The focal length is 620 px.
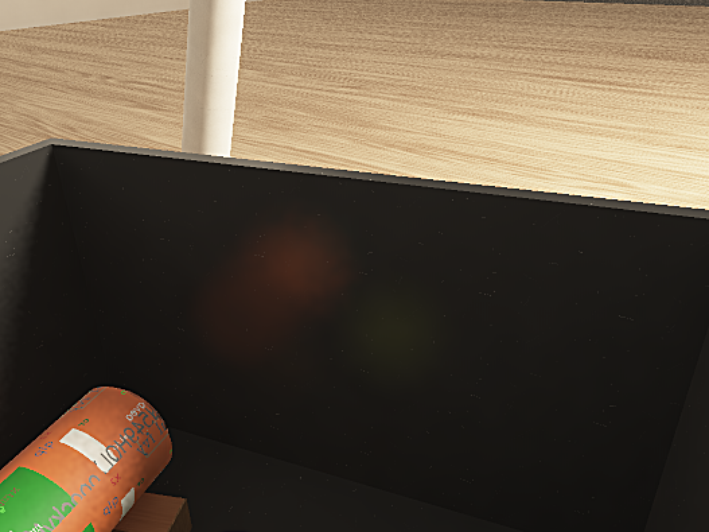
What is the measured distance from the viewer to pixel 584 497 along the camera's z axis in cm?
35.8

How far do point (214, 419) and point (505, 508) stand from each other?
0.21 m

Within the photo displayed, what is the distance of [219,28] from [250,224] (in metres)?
0.21

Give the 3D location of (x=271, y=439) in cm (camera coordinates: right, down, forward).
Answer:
(-5.9, 12.3, 43.5)

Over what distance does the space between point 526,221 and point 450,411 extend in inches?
5.04

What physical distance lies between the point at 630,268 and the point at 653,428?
0.302 ft

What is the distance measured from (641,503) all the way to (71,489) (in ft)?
1.00

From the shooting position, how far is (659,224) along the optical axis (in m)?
0.28

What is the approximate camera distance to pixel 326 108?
1401 millimetres

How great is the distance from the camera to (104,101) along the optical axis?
1.50 metres

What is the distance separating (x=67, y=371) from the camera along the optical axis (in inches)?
16.91

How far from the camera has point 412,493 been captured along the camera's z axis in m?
0.41

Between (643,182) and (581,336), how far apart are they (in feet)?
2.38

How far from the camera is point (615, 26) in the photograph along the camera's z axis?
8.338ft

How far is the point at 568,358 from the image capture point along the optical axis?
323 millimetres

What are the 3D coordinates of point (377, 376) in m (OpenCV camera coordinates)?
(0.014, 0.067, 0.375)

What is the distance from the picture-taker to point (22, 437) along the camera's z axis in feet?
1.31

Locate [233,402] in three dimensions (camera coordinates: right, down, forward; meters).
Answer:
(-0.085, 0.095, 0.432)
